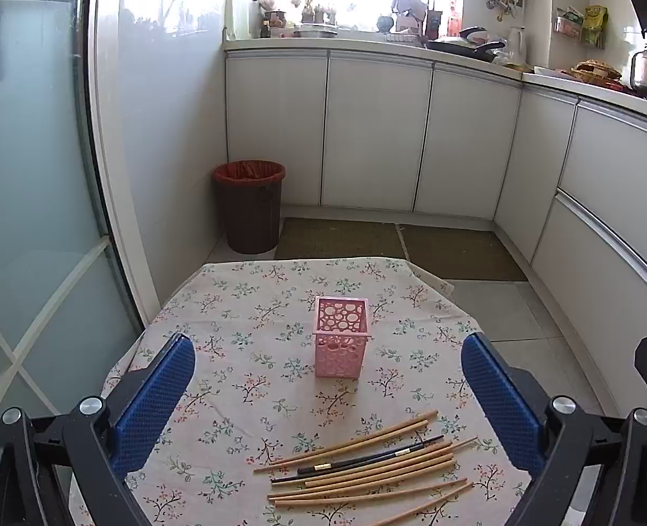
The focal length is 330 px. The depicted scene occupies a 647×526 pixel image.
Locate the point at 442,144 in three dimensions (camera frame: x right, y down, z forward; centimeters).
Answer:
(47.8, -47.6, 120.3)

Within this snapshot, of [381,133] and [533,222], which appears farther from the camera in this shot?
[381,133]

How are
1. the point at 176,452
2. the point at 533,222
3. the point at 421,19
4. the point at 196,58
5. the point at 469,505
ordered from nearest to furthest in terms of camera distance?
the point at 469,505 → the point at 176,452 → the point at 196,58 → the point at 533,222 → the point at 421,19

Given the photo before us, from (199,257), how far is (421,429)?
0.934 m

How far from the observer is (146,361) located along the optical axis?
1.516 ft

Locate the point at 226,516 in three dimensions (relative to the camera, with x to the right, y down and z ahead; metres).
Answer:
(-0.114, 0.296, 0.284)

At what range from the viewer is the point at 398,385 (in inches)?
18.28

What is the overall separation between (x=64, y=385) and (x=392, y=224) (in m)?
1.351

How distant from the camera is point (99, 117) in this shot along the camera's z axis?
34.8 cm

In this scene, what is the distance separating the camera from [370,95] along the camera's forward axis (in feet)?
3.661

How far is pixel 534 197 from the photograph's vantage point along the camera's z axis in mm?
1030

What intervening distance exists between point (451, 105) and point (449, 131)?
111 millimetres

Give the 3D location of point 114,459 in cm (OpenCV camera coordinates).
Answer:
(-5.3, 5.0, 5.9)

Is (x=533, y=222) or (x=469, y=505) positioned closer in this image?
(x=469, y=505)

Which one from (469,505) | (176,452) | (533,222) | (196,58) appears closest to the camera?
(469,505)

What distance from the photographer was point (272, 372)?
477 mm

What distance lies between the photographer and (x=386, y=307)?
0.613 m

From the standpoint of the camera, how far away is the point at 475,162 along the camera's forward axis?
4.045ft

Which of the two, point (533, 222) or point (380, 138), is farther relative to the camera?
point (380, 138)

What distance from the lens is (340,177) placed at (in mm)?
1318

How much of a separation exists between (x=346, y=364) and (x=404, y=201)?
1.050 metres

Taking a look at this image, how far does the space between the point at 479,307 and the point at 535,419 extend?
1055 millimetres

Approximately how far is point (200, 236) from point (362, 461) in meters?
0.940
